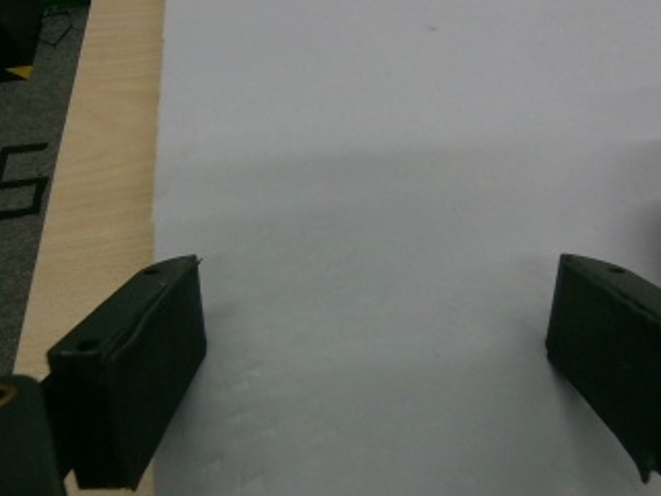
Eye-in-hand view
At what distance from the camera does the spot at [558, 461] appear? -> 7.9 centimetres
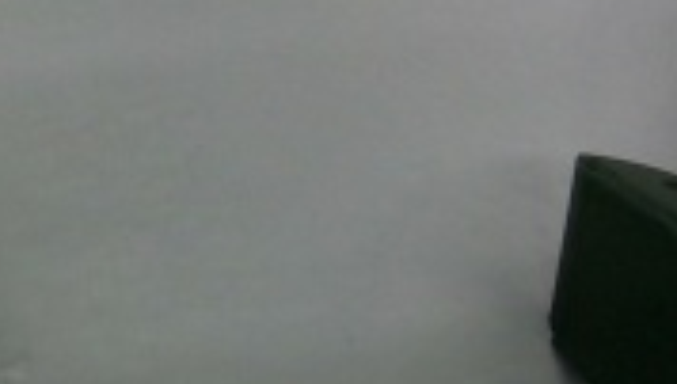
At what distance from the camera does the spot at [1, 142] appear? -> 11.0 centimetres
